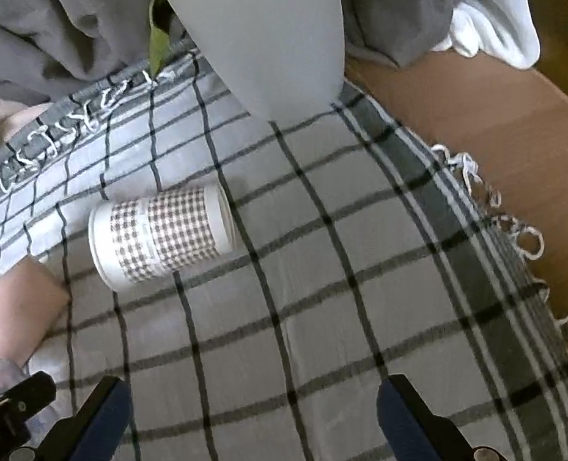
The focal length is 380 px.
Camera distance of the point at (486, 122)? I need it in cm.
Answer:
29.9 centimetres
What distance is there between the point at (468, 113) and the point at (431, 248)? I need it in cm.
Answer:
15.7 centimetres
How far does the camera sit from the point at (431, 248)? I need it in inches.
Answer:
9.5 inches
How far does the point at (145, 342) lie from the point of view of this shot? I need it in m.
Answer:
0.258 metres
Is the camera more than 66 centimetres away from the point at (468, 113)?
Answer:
No
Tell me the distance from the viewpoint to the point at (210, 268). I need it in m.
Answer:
0.278 metres
